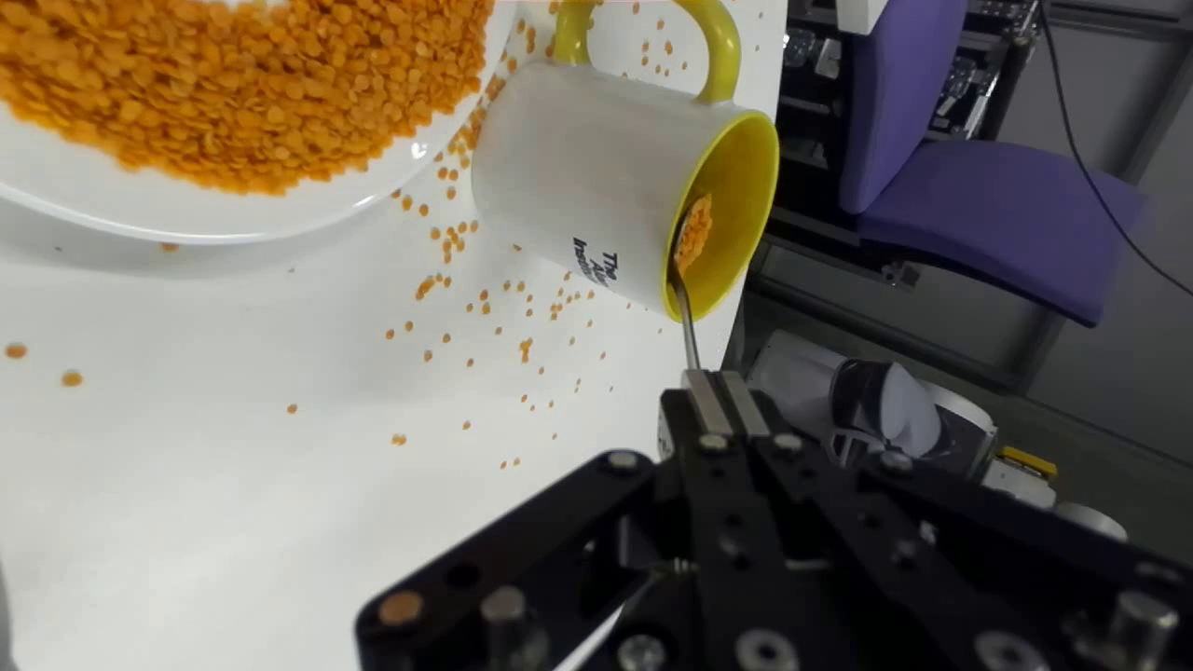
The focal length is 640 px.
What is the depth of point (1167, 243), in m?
2.107
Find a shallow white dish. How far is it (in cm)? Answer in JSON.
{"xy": [63, 178], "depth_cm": 13.9}
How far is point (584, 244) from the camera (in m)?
0.231
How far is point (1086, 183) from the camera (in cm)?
133.6
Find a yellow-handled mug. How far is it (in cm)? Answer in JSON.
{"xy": [607, 150], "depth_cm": 21.9}
